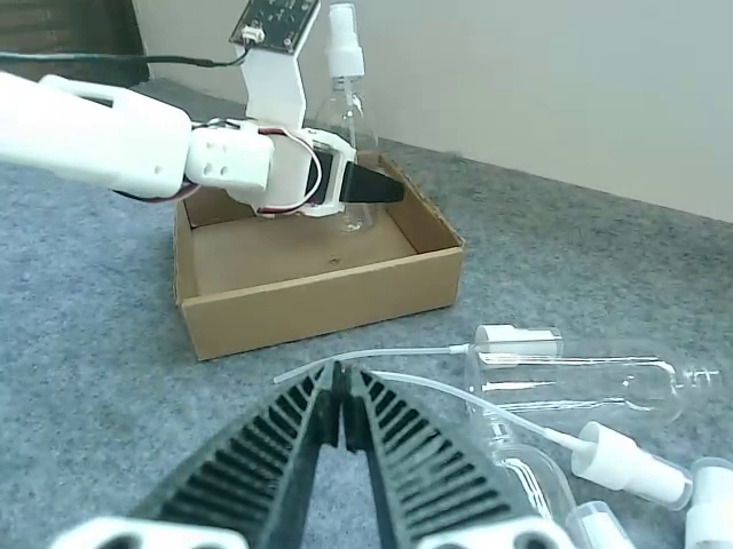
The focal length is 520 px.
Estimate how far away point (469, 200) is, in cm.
42.2
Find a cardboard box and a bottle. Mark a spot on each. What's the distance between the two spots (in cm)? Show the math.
Cardboard box: at (329, 288), depth ≈ 27.3 cm
Bottle: at (553, 380), depth ≈ 26.7 cm
Offset across the image ≈ 12.6 cm
Depth offset = 27.3 - 26.7 = 0.6 cm
Total distance = sqrt(offset across the image^2 + depth offset^2) = sqrt(12.6^2 + 0.6^2) = 12.6 cm
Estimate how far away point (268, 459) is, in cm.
9.3
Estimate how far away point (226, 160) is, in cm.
23.7
